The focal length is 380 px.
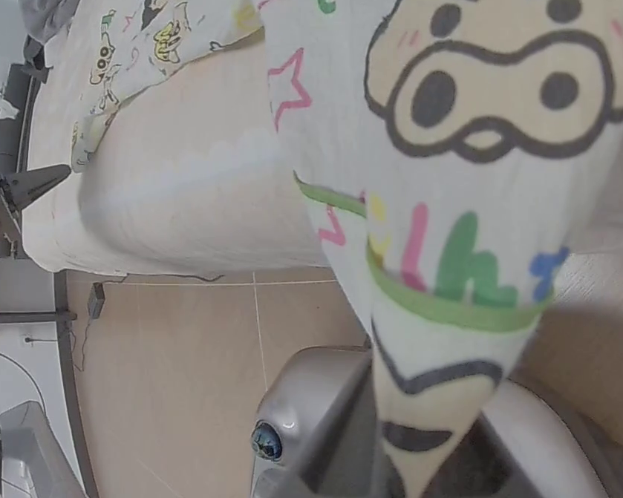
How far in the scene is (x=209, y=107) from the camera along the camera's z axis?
20.4 centimetres

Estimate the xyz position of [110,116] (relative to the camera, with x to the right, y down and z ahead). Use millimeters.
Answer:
(-201, -117, 347)

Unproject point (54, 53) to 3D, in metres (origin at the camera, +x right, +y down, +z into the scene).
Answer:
(-0.595, -0.387, 0.722)

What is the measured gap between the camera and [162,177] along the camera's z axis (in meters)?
0.25

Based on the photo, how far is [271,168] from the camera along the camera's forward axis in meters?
0.17

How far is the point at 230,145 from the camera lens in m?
0.19

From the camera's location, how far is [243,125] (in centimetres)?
18.0

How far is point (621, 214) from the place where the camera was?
0.312 ft

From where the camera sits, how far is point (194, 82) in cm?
21.8

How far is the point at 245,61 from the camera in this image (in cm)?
17.8

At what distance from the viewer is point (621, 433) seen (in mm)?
392
